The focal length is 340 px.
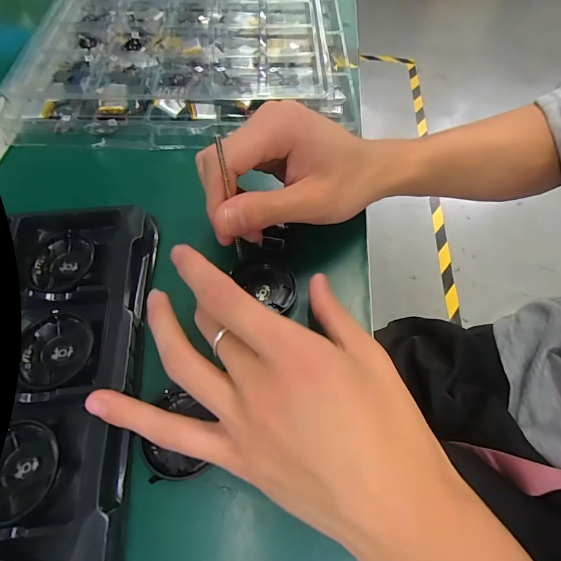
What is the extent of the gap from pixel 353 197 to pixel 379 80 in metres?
1.793

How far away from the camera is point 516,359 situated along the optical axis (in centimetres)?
36.2

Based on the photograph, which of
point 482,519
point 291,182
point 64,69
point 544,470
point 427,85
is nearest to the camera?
point 482,519

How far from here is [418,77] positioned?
1.712m

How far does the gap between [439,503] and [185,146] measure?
29.6cm

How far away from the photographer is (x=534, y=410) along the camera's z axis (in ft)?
1.114

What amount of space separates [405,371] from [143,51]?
0.404 m

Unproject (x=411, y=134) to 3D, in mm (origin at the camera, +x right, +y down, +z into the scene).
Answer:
(611, -680, 1592)

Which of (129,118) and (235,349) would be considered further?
(129,118)

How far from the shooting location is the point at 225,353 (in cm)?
15.7

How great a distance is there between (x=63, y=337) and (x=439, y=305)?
3.611 ft

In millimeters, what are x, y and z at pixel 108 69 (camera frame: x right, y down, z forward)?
(-159, -195, 315)

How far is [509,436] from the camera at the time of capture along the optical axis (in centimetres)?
31.5

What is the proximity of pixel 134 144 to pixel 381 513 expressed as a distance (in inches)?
12.14

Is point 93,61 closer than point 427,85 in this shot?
Yes

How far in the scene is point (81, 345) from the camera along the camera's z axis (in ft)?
0.669

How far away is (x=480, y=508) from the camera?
0.141 metres

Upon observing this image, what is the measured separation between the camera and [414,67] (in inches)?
69.01

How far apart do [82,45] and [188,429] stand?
0.376 metres

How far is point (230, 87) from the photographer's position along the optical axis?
1.008ft

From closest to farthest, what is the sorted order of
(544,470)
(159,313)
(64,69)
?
1. (159,313)
2. (544,470)
3. (64,69)

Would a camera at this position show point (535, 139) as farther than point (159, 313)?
Yes

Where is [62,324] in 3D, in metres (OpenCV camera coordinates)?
(-0.133, 0.027, 0.208)
